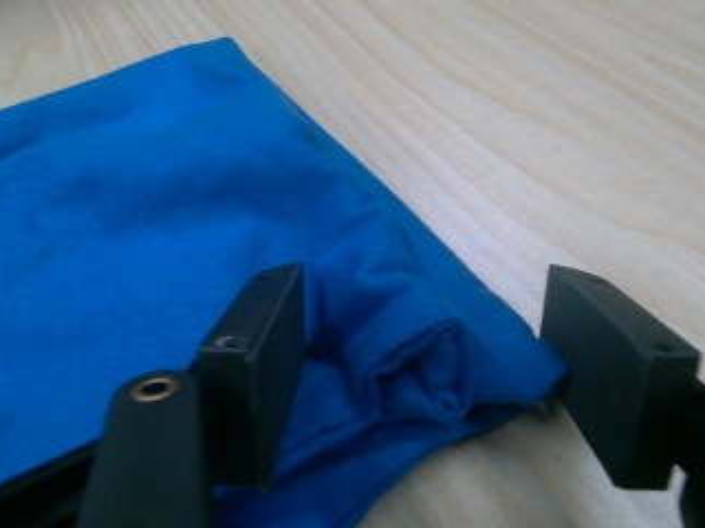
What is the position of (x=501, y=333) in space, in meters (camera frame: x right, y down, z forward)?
(0.027, 0.012, 0.084)

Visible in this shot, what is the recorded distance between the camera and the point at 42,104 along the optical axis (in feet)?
0.523

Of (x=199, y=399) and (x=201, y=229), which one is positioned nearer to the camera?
(x=199, y=399)

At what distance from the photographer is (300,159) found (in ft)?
0.338

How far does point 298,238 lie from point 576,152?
8.9cm

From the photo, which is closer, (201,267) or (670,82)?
(201,267)

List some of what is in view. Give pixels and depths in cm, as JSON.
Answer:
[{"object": "cloth", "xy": [428, 372], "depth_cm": 8.2}]

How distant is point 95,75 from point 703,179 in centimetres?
21.0

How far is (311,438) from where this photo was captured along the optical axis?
0.083 meters

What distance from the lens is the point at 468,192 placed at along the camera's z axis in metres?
0.134

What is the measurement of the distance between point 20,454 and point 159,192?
0.059 meters

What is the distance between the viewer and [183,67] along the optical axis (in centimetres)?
16.0

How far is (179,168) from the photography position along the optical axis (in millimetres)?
112

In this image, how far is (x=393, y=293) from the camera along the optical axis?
8.4 cm

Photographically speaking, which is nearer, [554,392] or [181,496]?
[181,496]

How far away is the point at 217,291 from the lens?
101 mm

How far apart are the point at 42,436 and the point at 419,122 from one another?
0.414 feet

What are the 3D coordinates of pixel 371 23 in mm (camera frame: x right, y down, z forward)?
(7, -94, 186)
